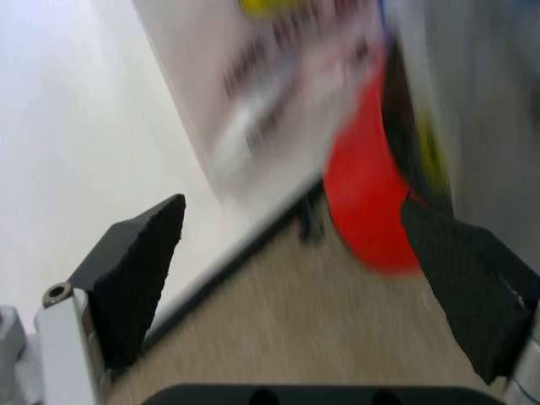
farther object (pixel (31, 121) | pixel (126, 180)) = pixel (126, 180)
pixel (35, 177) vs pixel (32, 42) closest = pixel (32, 42)
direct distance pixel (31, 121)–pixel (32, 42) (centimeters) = 6.0
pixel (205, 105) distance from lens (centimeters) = 30.5
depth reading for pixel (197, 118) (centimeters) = 30.5
